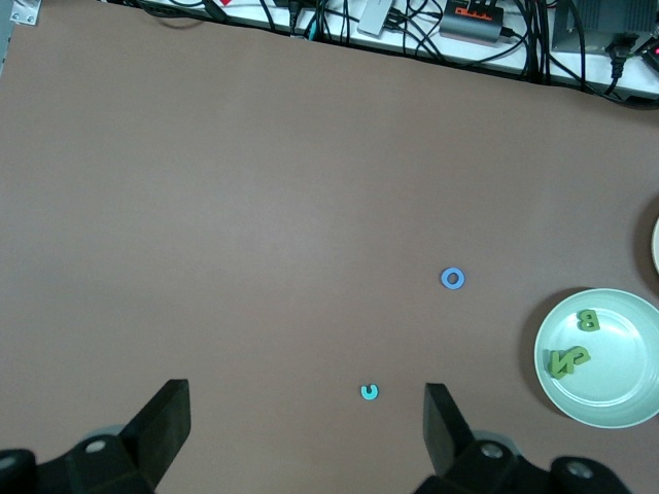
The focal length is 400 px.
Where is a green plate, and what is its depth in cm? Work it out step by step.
Position in the image: (610, 391)
Opposite edges: (596, 289), (596, 426)
Size in the image = 426 - 289 = 137 px
Actual size ≈ 19.6 cm
Distance from the camera = focal length · actual size / size in the image = 400 · 19.6 / 137 = 57.2 cm
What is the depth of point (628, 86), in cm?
62.3
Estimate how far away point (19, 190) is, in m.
0.695
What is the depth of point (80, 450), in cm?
10.6
